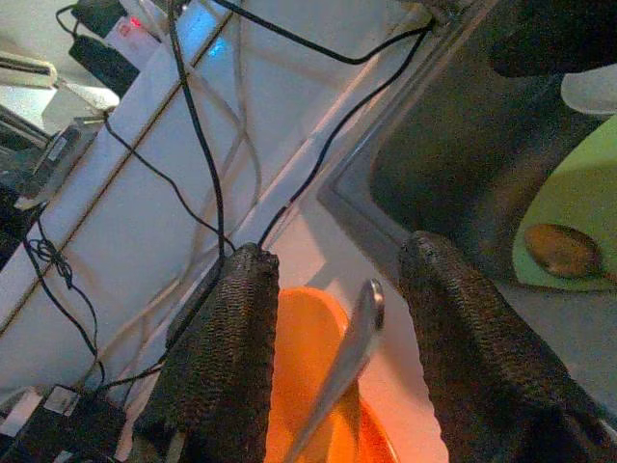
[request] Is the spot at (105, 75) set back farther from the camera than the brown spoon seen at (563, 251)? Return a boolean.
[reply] True
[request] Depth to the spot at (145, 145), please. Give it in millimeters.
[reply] Close to 450 millimeters.
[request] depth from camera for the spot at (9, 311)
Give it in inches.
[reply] I'd estimate 18.7 inches.
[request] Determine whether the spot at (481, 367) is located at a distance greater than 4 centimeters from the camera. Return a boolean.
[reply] True
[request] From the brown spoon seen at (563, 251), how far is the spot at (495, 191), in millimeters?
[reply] Just about 134 millimeters.
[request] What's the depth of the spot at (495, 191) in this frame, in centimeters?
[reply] It's roughly 44.2 centimeters from the lens.
